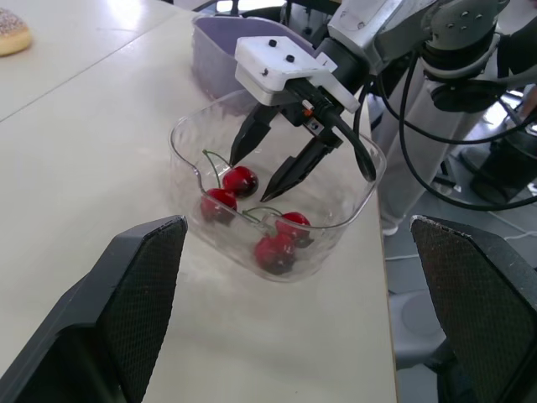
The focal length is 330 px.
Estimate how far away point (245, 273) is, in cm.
25.7
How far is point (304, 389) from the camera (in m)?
0.204
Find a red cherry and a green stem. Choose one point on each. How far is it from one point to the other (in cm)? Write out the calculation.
Red cherry: at (241, 180), depth ≈ 30.4 cm
Green stem: at (205, 153), depth ≈ 33.3 cm
Difference across the image ≈ 4.8 cm
Depth difference = 33.3 - 30.4 = 2.9 cm
Straight-line distance = √(difference across the image² + depth difference²) = √(4.8² + 2.9²) = 5.6 cm
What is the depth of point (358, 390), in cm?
21.2
